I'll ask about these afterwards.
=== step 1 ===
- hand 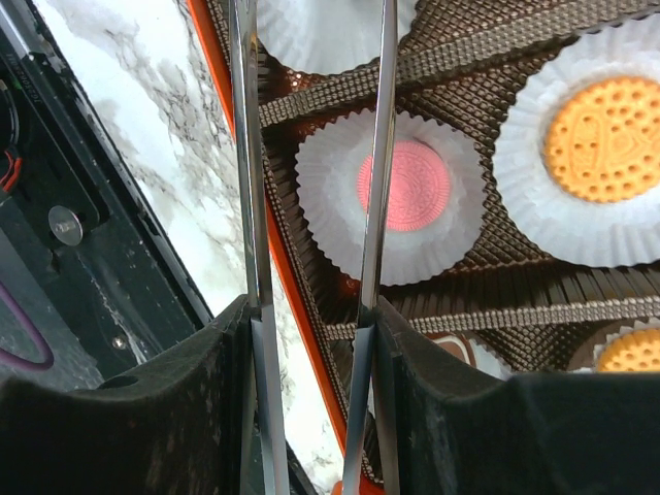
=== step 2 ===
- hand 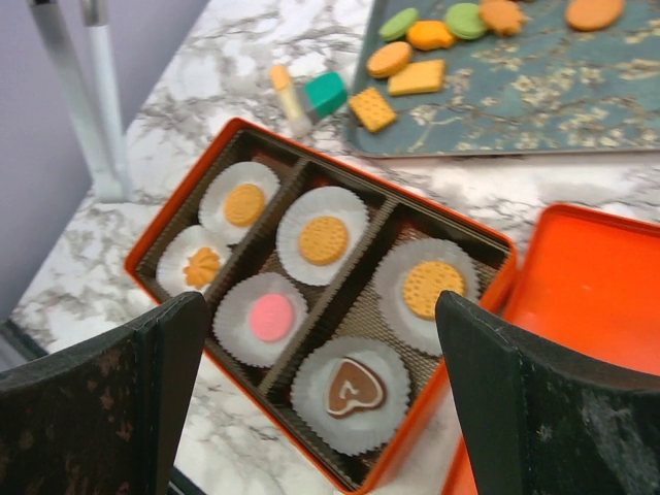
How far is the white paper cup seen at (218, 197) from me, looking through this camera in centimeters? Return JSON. {"estimate_cm": 44.8}
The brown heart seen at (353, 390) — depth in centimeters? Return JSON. {"estimate_cm": 31.5}
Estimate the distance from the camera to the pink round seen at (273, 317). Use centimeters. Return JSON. {"estimate_cm": 37.1}
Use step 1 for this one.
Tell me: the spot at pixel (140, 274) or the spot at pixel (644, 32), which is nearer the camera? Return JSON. {"estimate": "spot at pixel (644, 32)"}
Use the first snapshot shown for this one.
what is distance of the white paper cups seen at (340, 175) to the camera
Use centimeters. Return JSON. {"estimate_cm": 20.4}
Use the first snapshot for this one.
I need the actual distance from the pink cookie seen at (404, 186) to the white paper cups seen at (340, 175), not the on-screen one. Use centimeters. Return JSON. {"estimate_cm": 3.3}
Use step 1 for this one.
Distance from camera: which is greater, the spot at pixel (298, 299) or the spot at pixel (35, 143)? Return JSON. {"estimate": "spot at pixel (35, 143)"}
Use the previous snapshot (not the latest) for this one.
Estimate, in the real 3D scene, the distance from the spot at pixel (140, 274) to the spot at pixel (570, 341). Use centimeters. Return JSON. {"estimate_cm": 27.6}
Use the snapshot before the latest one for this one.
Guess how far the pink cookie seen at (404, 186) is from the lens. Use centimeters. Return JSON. {"estimate_cm": 19.3}
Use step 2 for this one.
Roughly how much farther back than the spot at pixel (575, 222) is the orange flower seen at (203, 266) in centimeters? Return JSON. {"estimate_cm": 11.3}
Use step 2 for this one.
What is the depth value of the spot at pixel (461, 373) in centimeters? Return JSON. {"estimate_cm": 12.5}
